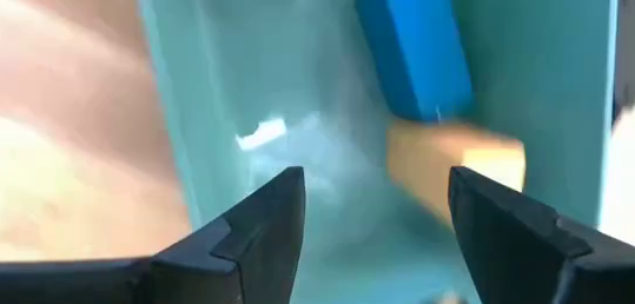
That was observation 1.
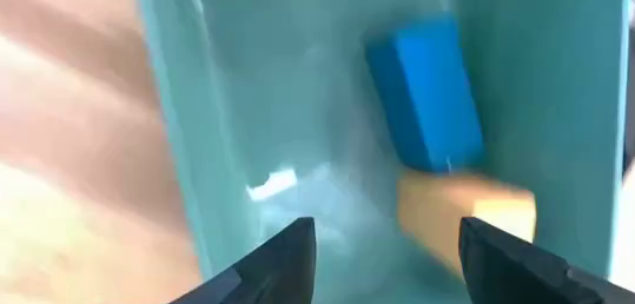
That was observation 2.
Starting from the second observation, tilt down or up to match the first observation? Down.
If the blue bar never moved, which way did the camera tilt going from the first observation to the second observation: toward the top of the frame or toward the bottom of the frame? Toward the top of the frame.
